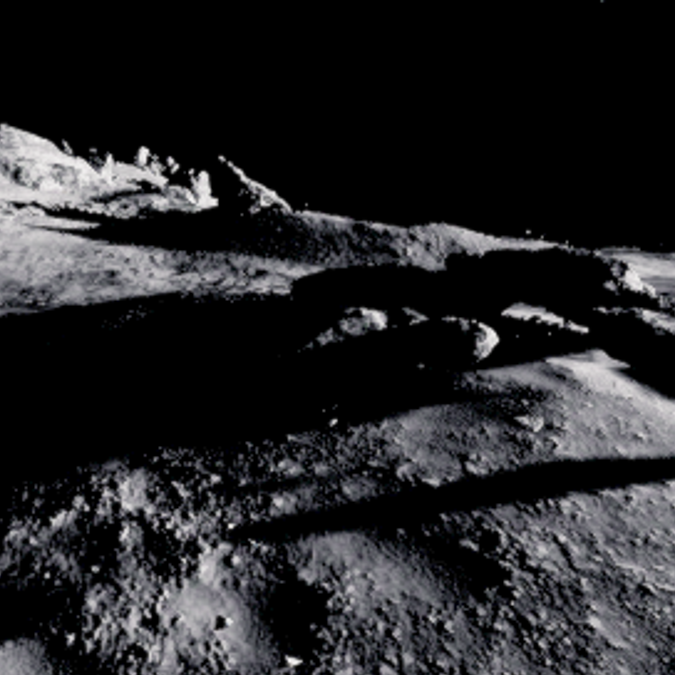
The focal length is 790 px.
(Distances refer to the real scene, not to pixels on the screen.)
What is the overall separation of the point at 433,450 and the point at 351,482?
30.2 inches

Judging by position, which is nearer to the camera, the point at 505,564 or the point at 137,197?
the point at 505,564

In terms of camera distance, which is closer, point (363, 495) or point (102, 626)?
point (102, 626)

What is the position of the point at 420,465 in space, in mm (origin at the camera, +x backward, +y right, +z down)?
(-5596, 567, 913)

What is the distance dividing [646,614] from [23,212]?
44.2 meters

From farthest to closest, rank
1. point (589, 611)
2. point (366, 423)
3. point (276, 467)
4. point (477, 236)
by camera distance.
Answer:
1. point (477, 236)
2. point (366, 423)
3. point (276, 467)
4. point (589, 611)

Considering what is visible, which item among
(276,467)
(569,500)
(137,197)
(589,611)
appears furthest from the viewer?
(137,197)

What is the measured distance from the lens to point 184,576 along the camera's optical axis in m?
4.30

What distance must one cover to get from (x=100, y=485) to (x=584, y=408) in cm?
392

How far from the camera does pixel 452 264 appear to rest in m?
10.3

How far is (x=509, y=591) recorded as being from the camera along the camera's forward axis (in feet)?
14.0

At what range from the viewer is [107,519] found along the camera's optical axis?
471 cm

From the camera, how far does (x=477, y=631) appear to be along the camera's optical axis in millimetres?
3974

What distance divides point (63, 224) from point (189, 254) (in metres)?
10.0

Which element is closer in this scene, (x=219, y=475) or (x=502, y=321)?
(x=219, y=475)

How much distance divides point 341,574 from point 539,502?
1474mm

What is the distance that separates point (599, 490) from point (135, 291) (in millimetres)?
22330

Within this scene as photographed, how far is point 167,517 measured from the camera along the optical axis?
15.9 ft

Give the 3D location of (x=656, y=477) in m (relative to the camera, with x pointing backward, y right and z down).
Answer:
(-5.47, 2.13, 0.96)

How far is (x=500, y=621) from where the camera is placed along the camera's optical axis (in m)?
4.04

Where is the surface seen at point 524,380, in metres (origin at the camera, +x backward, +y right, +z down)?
(-7.26, 1.66, 0.41)

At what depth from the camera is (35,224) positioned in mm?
41192

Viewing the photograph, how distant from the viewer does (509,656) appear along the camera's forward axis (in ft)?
12.5
